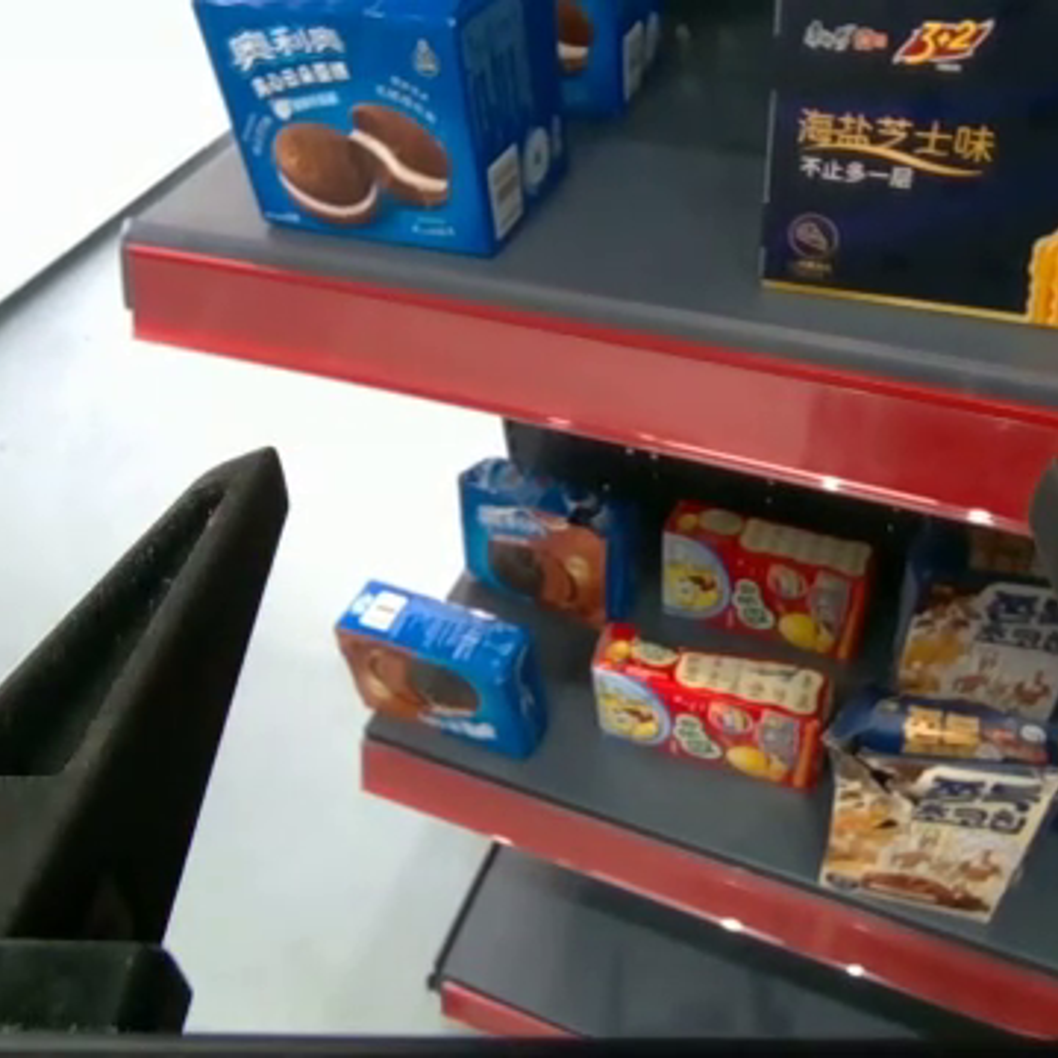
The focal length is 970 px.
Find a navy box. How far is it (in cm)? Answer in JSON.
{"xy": [389, 92], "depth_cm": 32.6}
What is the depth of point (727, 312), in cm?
32.7
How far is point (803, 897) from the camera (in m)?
0.591
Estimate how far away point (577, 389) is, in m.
0.335
